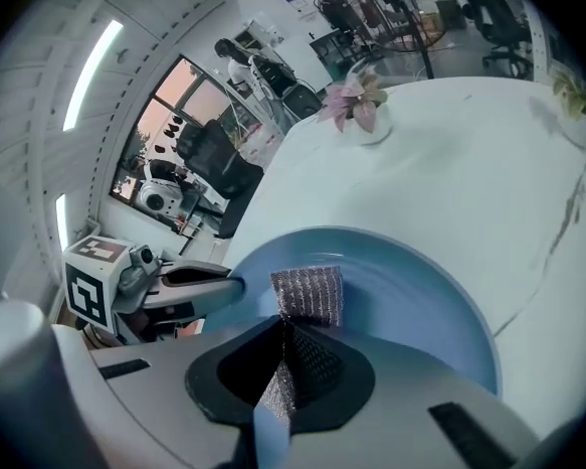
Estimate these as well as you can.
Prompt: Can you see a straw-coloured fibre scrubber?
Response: nope

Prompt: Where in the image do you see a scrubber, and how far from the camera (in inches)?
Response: (310, 297), 4 inches

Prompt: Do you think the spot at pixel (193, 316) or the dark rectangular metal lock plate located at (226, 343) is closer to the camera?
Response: I can't find the dark rectangular metal lock plate in this picture.

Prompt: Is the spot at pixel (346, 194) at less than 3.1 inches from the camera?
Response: nope

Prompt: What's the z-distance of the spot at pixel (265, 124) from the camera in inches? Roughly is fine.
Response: ~92 inches

